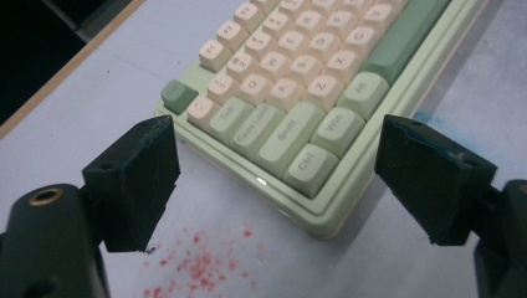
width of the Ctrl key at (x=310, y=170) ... 16 mm
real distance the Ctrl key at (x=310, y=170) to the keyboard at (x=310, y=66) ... 63 mm
